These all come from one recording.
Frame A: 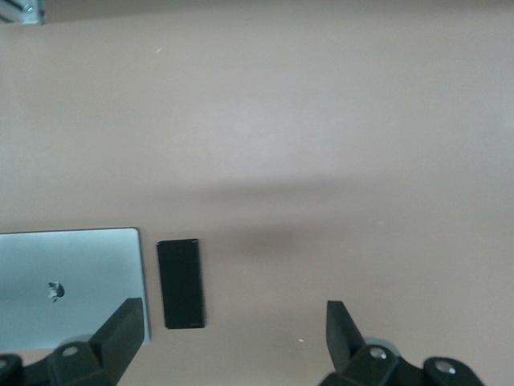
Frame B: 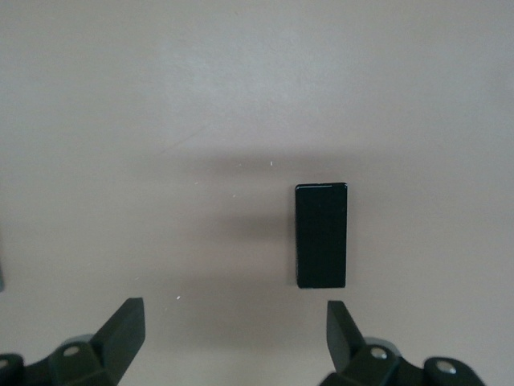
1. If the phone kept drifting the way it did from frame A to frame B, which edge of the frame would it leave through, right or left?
Right.
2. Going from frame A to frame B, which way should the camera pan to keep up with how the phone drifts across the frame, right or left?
Right.
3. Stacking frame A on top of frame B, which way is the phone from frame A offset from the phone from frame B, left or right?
Left.
